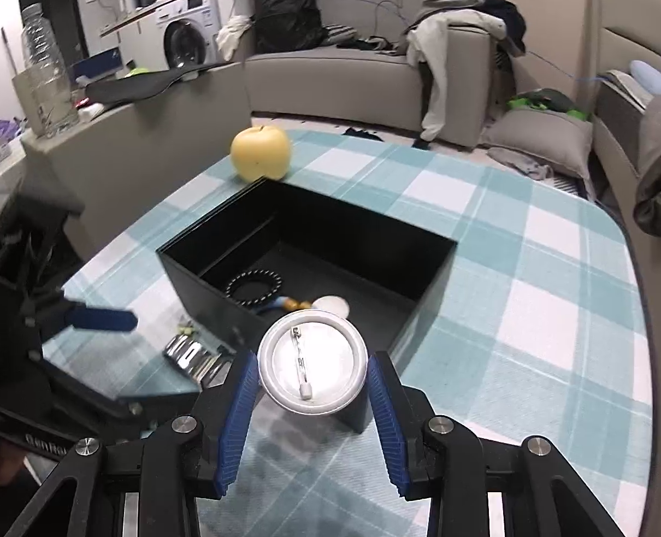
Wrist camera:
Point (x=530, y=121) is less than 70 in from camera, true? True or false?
true

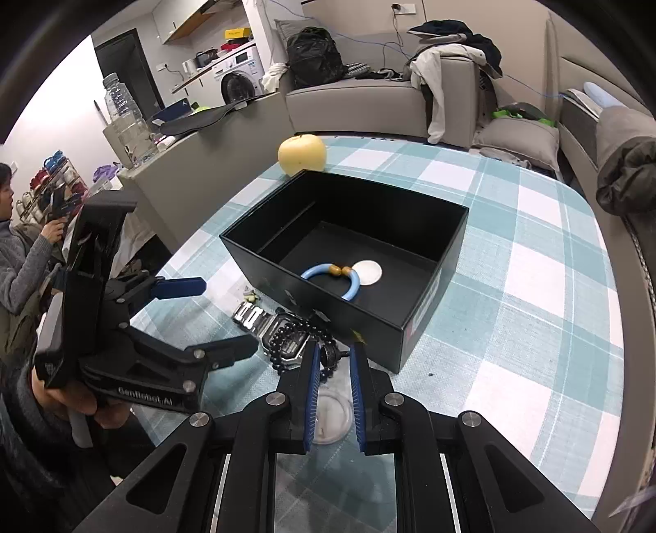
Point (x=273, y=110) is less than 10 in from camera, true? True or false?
false

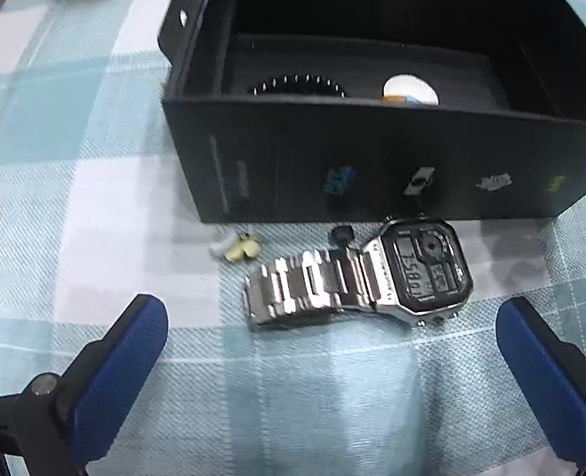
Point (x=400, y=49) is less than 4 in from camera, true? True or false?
false

